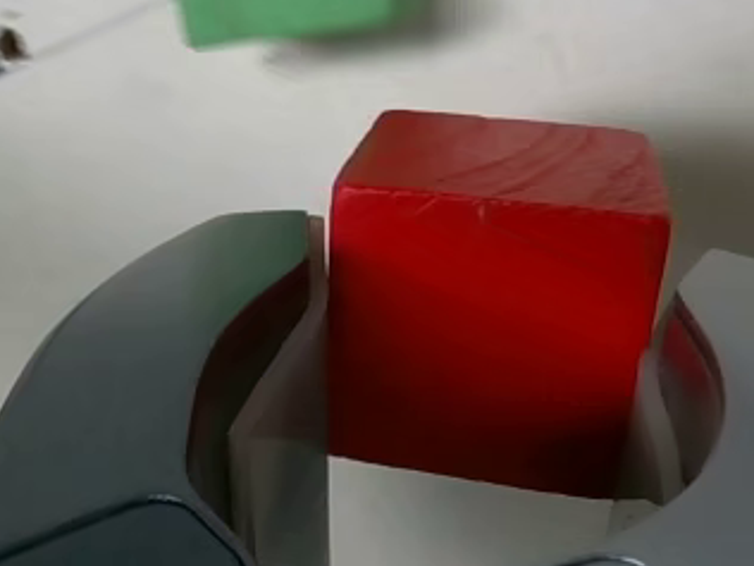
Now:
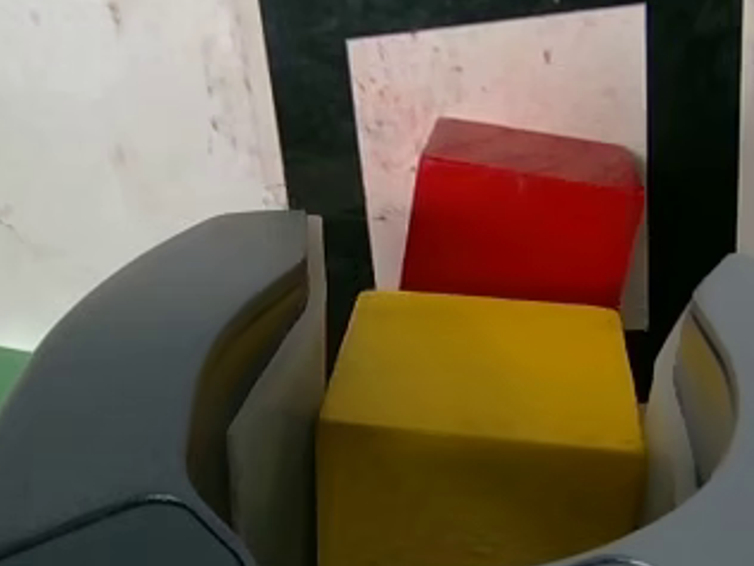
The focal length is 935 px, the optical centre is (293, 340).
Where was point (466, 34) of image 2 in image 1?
out of view
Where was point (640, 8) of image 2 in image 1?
out of view
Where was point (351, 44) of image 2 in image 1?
out of view
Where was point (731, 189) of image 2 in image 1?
out of view
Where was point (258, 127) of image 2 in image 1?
out of view
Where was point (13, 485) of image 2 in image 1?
on the gripper
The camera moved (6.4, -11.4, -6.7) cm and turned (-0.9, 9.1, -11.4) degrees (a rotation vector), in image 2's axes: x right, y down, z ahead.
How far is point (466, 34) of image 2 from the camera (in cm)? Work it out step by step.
Match in image 1: out of view, so can't triangulate
Estimated depth ≈ 19.4 cm
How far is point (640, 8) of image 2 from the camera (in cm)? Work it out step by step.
Match in image 1: out of view, so can't triangulate
Estimated depth ≈ 18.4 cm
